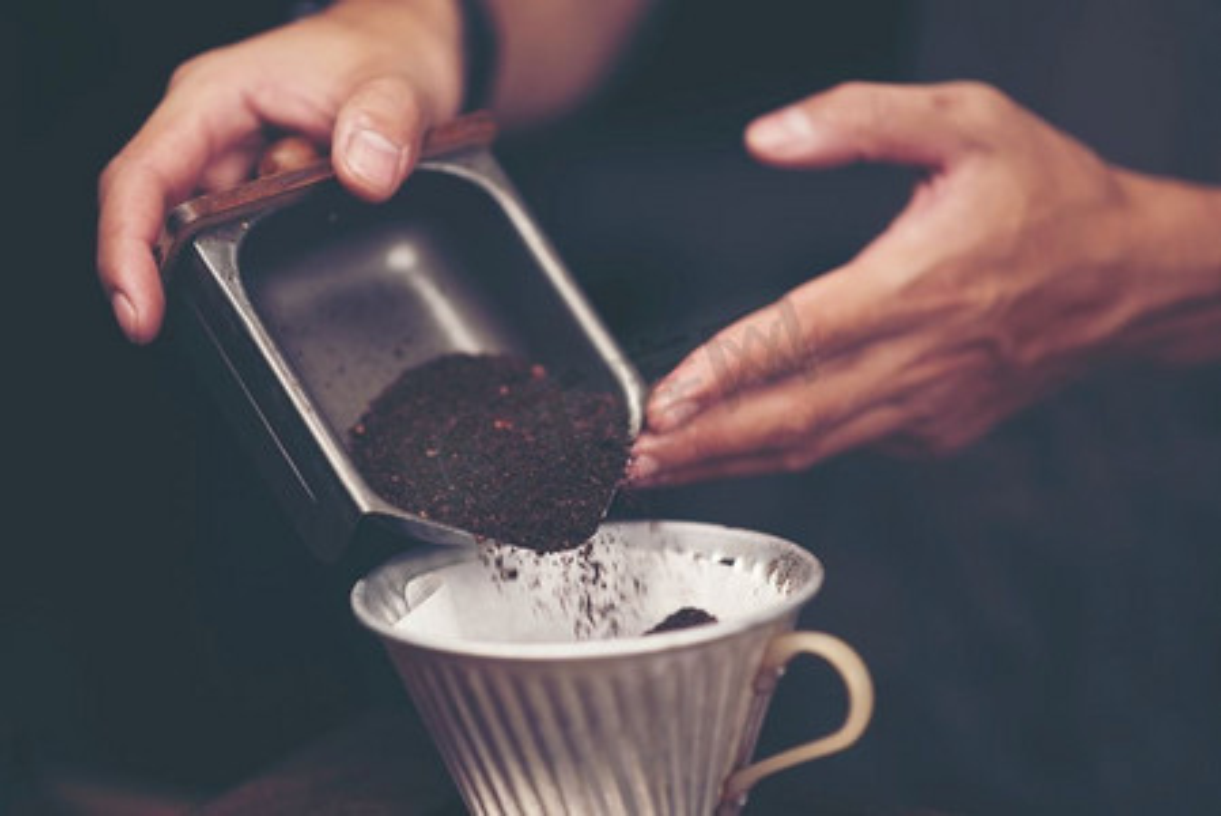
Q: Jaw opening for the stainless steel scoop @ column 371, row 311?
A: 0.110 m.
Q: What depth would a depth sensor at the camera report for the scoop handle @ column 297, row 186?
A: 0.533 m.
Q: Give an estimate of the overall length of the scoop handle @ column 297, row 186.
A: 0.094 m.
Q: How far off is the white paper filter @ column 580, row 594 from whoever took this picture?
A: 0.501 m.
